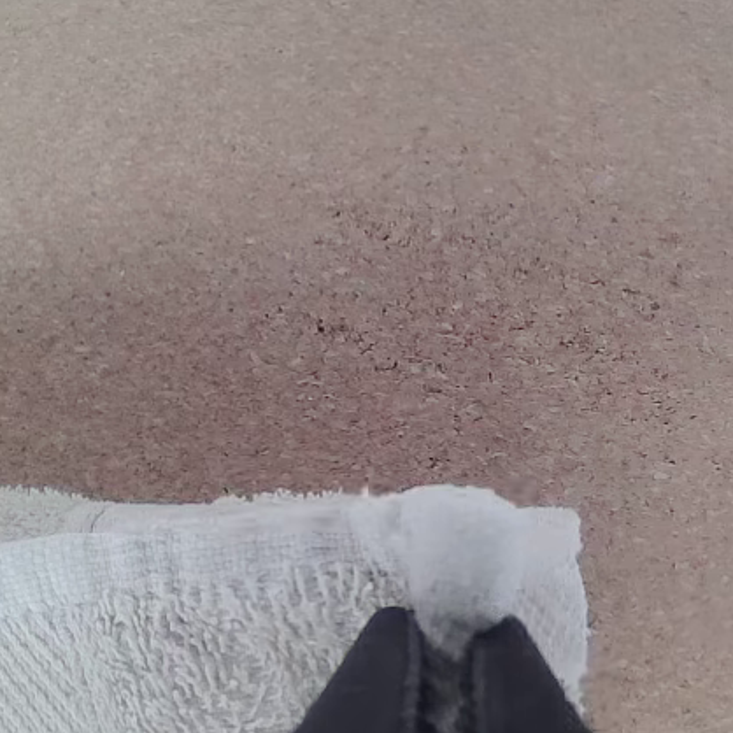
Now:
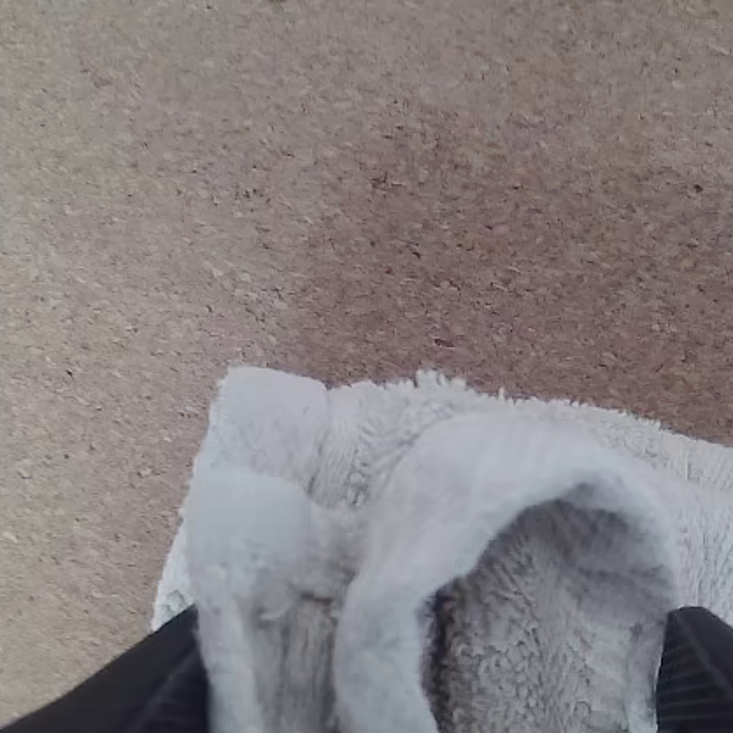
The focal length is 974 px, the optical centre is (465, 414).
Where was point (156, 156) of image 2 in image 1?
out of view
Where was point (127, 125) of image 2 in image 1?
out of view
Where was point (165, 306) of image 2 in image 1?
out of view
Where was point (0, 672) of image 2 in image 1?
out of view
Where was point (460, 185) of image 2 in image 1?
out of view
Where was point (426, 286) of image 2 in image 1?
out of view
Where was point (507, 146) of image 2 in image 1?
out of view
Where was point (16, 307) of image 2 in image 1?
out of view
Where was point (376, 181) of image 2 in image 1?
out of view
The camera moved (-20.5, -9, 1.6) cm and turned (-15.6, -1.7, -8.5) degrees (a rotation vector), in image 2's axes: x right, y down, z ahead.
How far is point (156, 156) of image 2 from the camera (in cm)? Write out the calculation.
Same point in image 1: out of view, so can't triangulate
Depth ≈ 15.3 cm
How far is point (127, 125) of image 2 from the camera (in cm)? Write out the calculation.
Same point in image 1: out of view, so can't triangulate
Depth ≈ 15.2 cm
